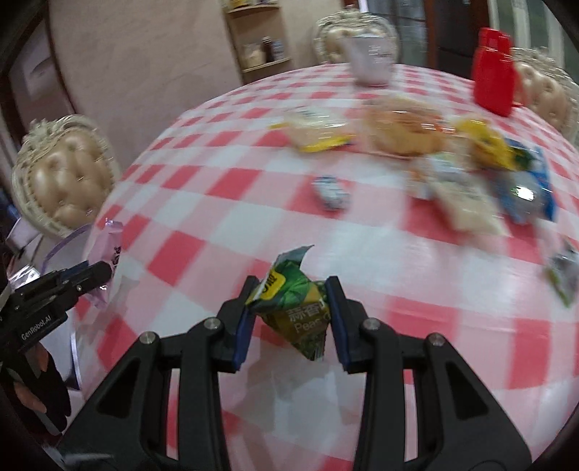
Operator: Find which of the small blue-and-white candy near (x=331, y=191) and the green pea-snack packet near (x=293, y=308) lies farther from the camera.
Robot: small blue-and-white candy
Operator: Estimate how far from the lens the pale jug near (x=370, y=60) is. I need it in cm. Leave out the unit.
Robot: 38.5
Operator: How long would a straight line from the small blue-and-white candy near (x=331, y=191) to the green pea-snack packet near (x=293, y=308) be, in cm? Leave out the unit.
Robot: 12.7
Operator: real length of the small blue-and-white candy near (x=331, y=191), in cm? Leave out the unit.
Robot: 4.0
